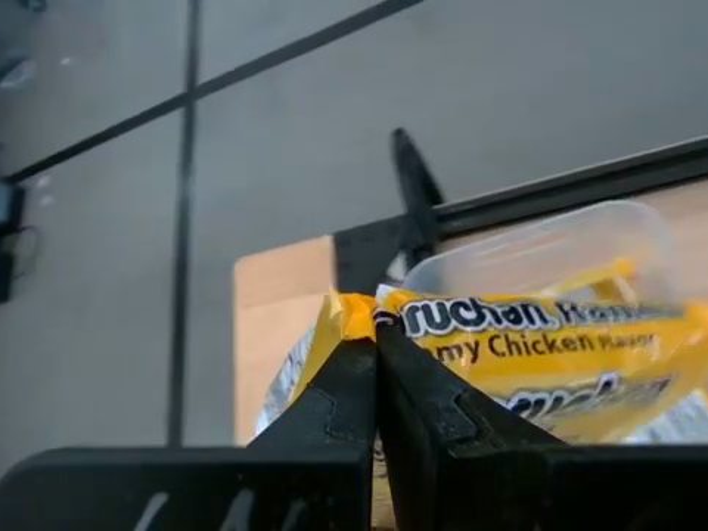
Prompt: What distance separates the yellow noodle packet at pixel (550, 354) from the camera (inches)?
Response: Looks like 4.8 inches.

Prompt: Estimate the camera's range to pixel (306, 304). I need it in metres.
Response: Estimated at 0.405 metres.

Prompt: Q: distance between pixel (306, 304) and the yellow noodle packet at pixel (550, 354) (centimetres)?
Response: Roughly 29.7 centimetres in a straight line.

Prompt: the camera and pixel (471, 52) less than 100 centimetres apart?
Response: nope

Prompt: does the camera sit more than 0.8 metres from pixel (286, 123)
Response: yep

